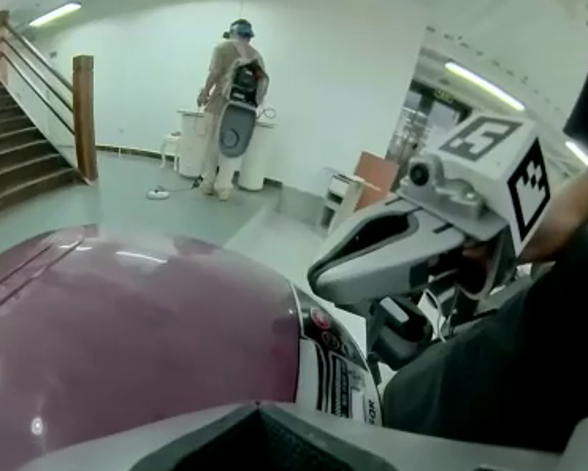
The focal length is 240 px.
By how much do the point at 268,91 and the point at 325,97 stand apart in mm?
640

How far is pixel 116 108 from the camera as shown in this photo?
2900 mm

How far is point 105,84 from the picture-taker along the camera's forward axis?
2.752m

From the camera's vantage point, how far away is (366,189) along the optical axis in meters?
2.754

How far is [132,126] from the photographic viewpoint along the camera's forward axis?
299.9cm

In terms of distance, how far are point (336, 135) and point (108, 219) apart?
2459 mm

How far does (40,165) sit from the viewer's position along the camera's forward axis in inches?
63.80

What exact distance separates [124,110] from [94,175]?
152.2 cm

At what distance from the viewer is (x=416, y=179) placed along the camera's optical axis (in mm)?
197

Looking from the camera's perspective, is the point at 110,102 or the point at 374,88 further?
the point at 110,102

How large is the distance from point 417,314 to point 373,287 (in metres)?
1.241

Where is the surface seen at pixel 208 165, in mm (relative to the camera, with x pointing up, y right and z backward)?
(706, -810, -2254)

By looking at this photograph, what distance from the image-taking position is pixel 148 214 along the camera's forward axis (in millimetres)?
1714

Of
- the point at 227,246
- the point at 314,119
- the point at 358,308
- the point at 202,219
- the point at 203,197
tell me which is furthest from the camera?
the point at 314,119

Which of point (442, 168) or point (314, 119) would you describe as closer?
point (442, 168)

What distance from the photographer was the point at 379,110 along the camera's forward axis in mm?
2590

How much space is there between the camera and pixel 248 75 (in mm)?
1810

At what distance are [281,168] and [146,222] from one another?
182.7 centimetres

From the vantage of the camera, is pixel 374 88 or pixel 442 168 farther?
pixel 374 88

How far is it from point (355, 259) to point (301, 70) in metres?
3.006

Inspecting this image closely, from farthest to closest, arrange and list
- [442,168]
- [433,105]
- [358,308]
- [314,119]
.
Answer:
[433,105]
[314,119]
[358,308]
[442,168]

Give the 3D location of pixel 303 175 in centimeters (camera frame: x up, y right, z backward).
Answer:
(74.0, 12.3, -299.5)

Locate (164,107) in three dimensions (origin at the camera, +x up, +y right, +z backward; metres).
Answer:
(1.820, -1.656, -2.855)
